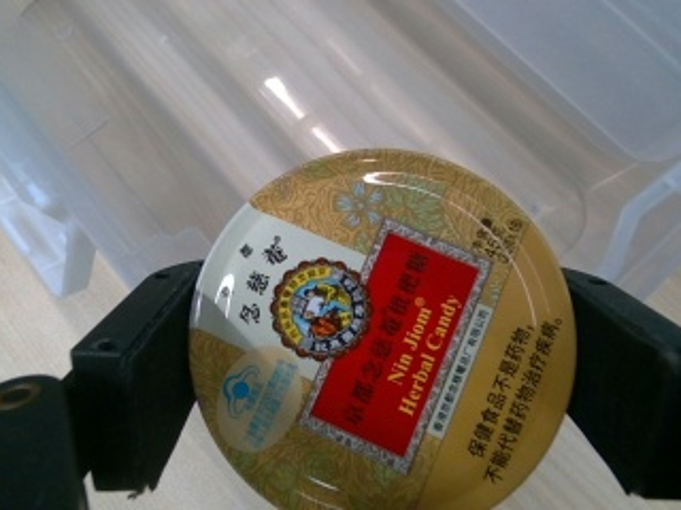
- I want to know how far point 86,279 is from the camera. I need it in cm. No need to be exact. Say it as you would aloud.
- Seventeen centimetres.
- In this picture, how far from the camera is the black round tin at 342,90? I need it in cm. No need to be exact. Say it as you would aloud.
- Not found.
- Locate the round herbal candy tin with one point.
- 384,324
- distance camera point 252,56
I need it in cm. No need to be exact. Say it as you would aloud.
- Twenty-six centimetres.
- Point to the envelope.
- Can't see any envelope.
